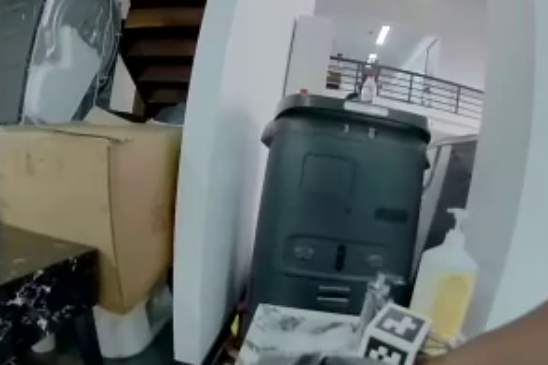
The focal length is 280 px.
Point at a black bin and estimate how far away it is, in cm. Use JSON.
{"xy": [336, 207], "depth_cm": 87.2}
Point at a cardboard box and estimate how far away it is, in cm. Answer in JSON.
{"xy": [82, 207], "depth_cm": 56.5}
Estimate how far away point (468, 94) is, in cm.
542.9
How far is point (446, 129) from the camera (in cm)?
556.3
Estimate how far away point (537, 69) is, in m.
0.51
